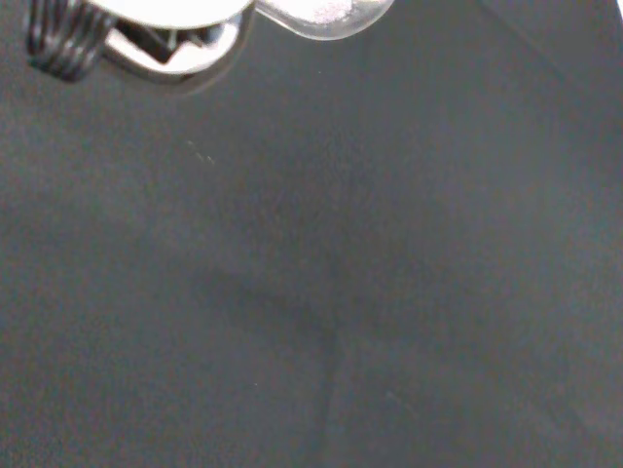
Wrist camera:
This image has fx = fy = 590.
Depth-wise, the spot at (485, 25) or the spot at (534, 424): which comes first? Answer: The spot at (534, 424)
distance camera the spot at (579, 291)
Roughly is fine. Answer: About 52 centimetres
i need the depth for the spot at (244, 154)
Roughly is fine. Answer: About 35 centimetres
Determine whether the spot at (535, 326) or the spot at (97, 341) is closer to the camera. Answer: The spot at (97, 341)
